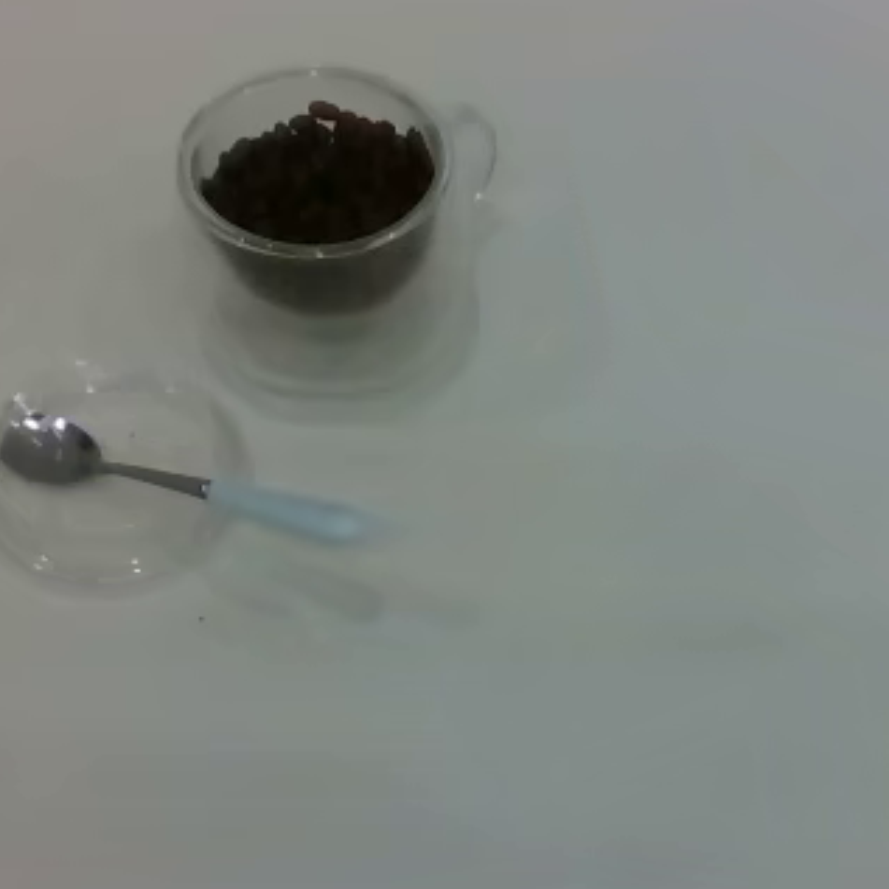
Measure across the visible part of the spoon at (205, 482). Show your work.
Physical size ≈ 12.3 cm
Edges: (0, 440), (362, 514)
Size in the image = √((362 - 0)² + (514 - 440)²) = 369 px
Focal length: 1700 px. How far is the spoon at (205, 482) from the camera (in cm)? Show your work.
Depth = focal length × physical size / size in the image = 1700 × 12.3 / 369 = 56.7 cm
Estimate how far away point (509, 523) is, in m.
0.563
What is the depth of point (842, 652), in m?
0.538
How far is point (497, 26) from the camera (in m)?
0.694
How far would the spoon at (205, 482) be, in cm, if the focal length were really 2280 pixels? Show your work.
Depth = focal length × physical size / size in the image = 2280 × 12.3 / 369 = 76.0 cm
